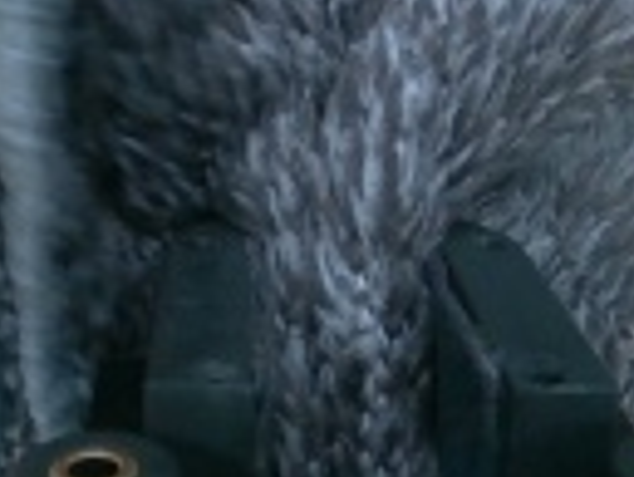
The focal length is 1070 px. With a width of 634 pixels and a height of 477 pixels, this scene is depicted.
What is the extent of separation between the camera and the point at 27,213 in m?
0.089

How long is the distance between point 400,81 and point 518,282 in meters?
0.020

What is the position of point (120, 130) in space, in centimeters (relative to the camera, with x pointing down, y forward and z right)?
(-0.9, 9.3, -1.7)

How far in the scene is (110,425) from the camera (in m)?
0.079

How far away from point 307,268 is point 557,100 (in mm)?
30

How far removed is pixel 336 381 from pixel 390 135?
0.021 m

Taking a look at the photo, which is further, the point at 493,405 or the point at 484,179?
the point at 484,179

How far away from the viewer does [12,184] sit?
3.47 inches

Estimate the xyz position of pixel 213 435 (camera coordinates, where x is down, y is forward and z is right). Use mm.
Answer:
(13, 73, -7)

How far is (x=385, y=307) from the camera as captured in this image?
8.9 cm

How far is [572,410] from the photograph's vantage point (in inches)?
2.90

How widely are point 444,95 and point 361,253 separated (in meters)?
0.016

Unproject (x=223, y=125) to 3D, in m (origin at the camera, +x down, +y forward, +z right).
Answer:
(-0.010, 0.093, -0.008)

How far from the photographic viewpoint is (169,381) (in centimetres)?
7.2

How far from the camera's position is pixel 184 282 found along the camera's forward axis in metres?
0.085

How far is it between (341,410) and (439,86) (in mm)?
29

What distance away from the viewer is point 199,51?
0.092 metres

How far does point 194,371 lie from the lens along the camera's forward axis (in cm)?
7.4

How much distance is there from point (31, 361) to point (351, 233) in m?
0.030
